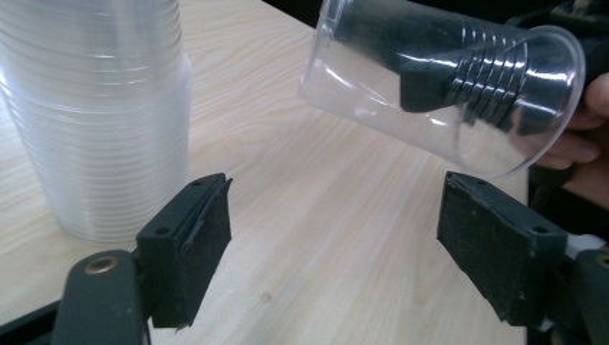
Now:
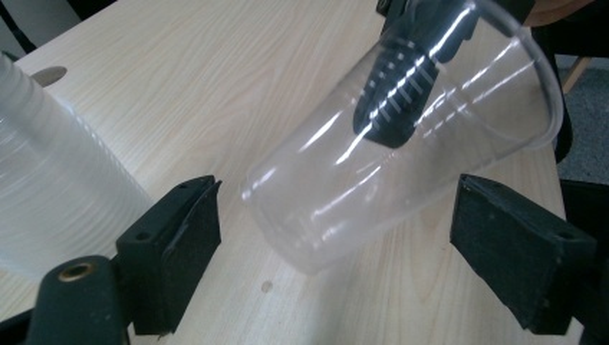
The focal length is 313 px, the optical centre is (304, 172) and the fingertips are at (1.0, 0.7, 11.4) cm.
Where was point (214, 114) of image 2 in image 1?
[256, 117]
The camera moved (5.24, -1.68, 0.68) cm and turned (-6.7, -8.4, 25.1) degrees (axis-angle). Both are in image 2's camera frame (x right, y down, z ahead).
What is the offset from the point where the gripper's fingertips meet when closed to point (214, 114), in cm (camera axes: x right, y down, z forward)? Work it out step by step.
Match in image 1: (256, 117)
Lens distortion: small
Without the rotation = (256, 117) rotated by (6.7, 8.4, -25.1) degrees = (273, 97)
Disparity in x = 273 - 214 = 59 px
Pixels from centre = 273 - 304 = -31 px
Depth = (focal length · move right - pixels from centre · move ahead) / disparity = (313 · 5.24 - (-31) · 0.68) / 59 = (1640.12 - (-21.08)) / 59 = 1661.2 / 59 = 28.2 cm
Right of the camera = (x - centre x) · depth / focal length = (214 - 304) · 28.2 / 313 = -8.1 cm
Down from the camera = (y - centre y) · depth / focal length = (114 - 172) · 28.2 / 313 = -5.2 cm
Offset = (right, down, depth) - fingertips = (-8.1, -5.2, 28.2) - (1.0, 0.7, 11.4) = (-9.1, -5.9, 16.8) cm
Between the fingers? no
